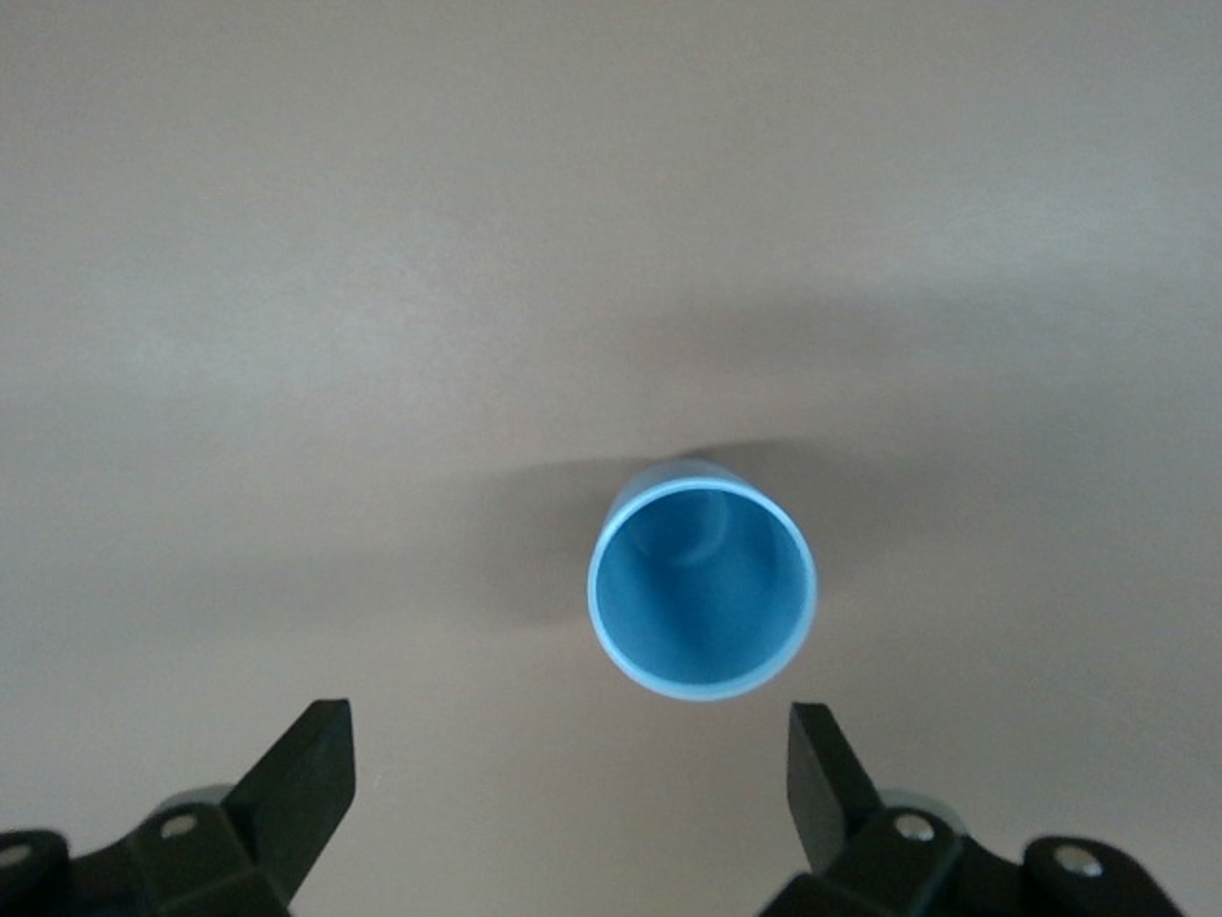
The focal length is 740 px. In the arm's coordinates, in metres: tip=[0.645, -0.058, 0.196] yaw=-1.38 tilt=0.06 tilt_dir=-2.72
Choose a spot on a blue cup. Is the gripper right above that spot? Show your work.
Blue cup: pixel (701, 587)
Going straight down, the gripper lands at: (589, 543)
Gap right in the image ≈ 0.050 m
Gap up in the image ≈ -0.017 m
Image right, in the arm's axes = (cos(yaw), sin(yaw)) = (cos(-1.38), sin(-1.38)) = (0.190, -0.982)
Image up, in the arm's axes = (-sin(yaw), cos(yaw)) = (0.982, 0.190)
Move = gap right × image right + gap up × image up = 0.050 × (0.190, -0.982) + (-0.017) × (0.982, 0.190) = (-0.007, -0.052) m
New position = tip + move = (0.645, -0.058) + (-0.007, -0.052) = (0.638, -0.110) m
Distance to move = √((-0.007)² + (-0.052)²) = 0.052 m
Lined up (within 0.02 m)? 0.052 ≥ 0.02, so no
